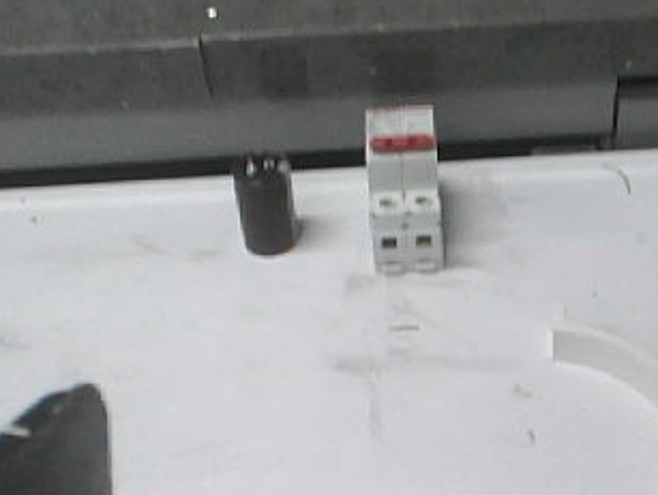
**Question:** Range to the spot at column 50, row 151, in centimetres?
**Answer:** Somewhere near 61.7cm.

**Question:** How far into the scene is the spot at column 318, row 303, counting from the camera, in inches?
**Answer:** Roughly 20.9in.

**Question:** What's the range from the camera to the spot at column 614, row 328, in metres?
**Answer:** Looks like 0.498m.

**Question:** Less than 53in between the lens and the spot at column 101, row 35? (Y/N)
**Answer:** Y

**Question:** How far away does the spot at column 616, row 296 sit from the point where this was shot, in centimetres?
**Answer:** It's 51.3cm away.

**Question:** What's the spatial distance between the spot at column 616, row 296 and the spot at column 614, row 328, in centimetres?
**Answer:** 2.2cm or so.

